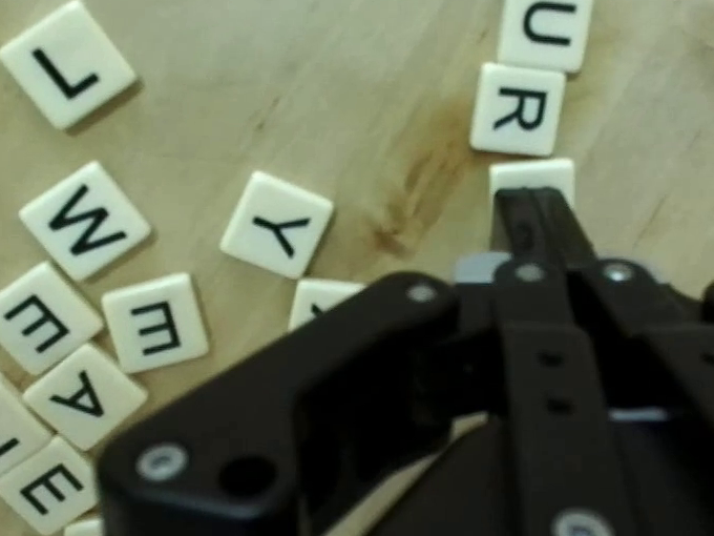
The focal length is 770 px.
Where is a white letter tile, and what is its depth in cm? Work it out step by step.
Location: (153, 316)
Edge pixels: (111, 335), (199, 312)
Size in the image = √((199 − 111)² + (335 − 312)²) = 91 px
True size ≈ 1.9 cm
Depth = focal length × true size ÷ size in the image = 770 × 1.9 ÷ 91 = 16.1 cm
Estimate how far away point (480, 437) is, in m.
0.092
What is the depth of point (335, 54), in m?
0.160
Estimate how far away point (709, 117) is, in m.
0.178
